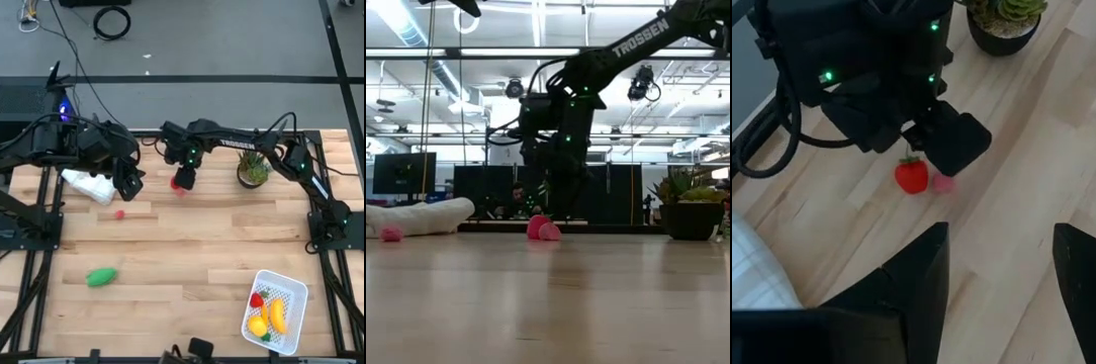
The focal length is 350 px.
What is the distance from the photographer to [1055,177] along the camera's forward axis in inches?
17.45

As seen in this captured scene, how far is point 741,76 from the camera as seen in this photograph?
1.547m

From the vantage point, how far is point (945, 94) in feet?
1.612

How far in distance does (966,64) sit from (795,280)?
1.184 feet

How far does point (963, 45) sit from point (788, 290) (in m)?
0.396

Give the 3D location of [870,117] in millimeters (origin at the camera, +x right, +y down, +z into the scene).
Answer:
(-34, -53, 298)

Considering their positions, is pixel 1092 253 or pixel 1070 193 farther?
pixel 1070 193

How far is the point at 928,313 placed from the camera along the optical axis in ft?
0.246

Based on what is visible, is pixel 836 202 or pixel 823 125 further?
pixel 823 125

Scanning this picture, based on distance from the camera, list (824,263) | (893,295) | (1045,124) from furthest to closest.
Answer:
(1045,124) → (824,263) → (893,295)

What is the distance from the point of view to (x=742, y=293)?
14.77 inches

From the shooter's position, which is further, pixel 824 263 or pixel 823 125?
pixel 823 125

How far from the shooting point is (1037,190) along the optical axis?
1.441 ft

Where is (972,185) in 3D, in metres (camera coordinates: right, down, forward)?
(0.076, 0.004, 0.448)

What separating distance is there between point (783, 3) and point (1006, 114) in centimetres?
32.6

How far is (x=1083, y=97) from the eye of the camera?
0.477 meters

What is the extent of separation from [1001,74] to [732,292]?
1.375 ft

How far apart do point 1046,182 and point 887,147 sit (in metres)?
0.231

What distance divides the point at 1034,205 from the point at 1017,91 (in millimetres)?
169

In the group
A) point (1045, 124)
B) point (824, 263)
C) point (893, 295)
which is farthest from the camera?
point (1045, 124)

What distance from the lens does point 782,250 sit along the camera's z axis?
0.439 m

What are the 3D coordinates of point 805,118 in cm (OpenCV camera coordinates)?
(-14.0, -8.3, 49.2)

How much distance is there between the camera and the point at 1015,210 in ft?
1.423
